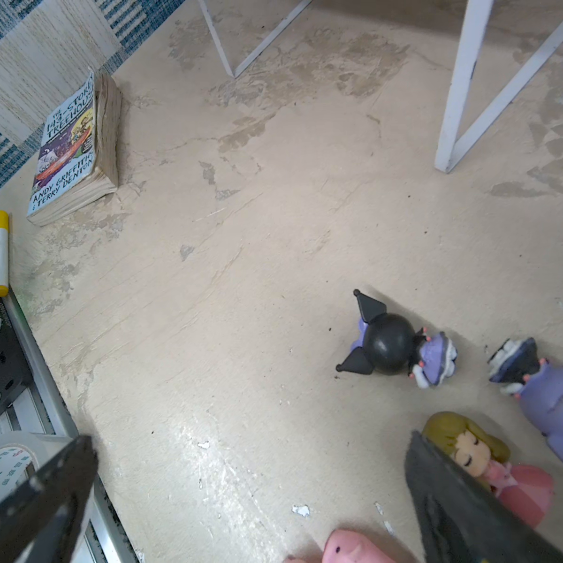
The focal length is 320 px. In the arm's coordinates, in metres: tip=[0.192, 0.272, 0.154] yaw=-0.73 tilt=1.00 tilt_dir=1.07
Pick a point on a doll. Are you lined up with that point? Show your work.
Doll: pixel (520, 485)
Where the gripper would land, going straight down: (317, 458)
Gap right in the picture ~ 0.101 m
Gap up in the picture ~ -0.012 m
Picture right, in the arm's axes = (cos(yaw), sin(yaw)) = (cos(-0.73), sin(-0.73)) = (0.745, -0.667)
Picture up, in the arm's axes = (-sin(yaw), cos(yaw)) = (0.667, 0.745)
Move = gap right * picture right + gap up * picture up = 0.101 * (0.745, -0.667) + (-0.012) * (0.667, 0.745) = (0.067, -0.076) m
New position = tip + move = (0.192, 0.272) + (0.067, -0.076) = (0.259, 0.196) m
Length of the move = sqrt(0.067**2 + (-0.076)**2) = 0.101 m
Lined up (within 0.02 m)? 0.101 >= 0.02, so no
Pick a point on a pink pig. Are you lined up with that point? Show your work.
Pink pig: pixel (357, 544)
Where the gripper would land, going straight down: (317, 458)
Gap right in the picture ~ 0.020 m
Gap up in the picture ~ -0.039 m
Picture right, in the arm's axes = (cos(yaw), sin(yaw)) = (cos(-0.73), sin(-0.73)) = (0.745, -0.667)
Picture up, in the arm's axes = (-sin(yaw), cos(yaw)) = (0.667, 0.745)
Move = gap right * picture right + gap up * picture up = 0.020 * (0.745, -0.667) + (-0.039) * (0.667, 0.745) = (-0.011, -0.042) m
New position = tip + move = (0.192, 0.272) + (-0.011, -0.042) = (0.181, 0.230) m
Length of the move = sqrt((-0.011)**2 + (-0.042)**2) = 0.043 m
Lined up (within 0.02 m)? 0.043 >= 0.02, so no
